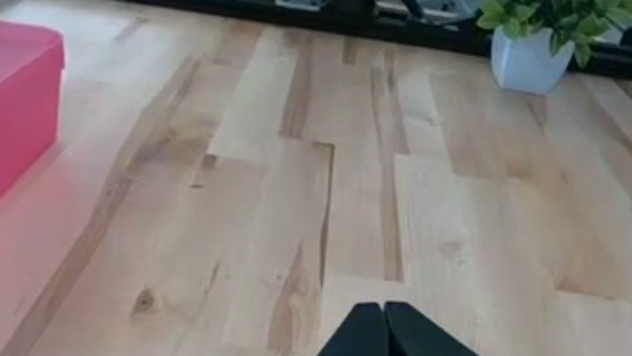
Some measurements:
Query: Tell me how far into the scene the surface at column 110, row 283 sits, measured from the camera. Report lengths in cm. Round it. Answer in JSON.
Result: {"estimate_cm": 30}
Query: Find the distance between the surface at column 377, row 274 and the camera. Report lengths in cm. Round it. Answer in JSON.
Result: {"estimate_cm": 33}
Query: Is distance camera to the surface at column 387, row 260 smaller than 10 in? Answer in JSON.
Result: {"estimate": false}
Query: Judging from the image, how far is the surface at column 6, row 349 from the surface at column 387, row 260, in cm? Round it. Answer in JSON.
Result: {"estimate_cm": 19}
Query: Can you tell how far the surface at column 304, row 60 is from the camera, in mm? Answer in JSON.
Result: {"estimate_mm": 621}
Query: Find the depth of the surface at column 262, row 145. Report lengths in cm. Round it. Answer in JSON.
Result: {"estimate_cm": 45}
